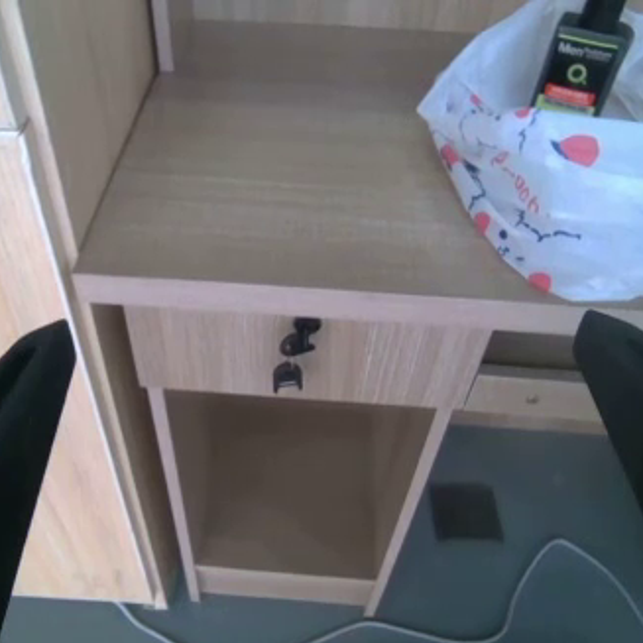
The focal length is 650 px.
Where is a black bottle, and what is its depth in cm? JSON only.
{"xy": [590, 40], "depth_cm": 53.7}
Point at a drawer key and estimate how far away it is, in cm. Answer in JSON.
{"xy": [290, 376], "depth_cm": 52.7}
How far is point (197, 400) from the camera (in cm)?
86.6
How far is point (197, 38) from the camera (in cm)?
73.1
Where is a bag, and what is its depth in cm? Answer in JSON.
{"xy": [608, 197], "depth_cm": 41.8}
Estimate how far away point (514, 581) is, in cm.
105.5
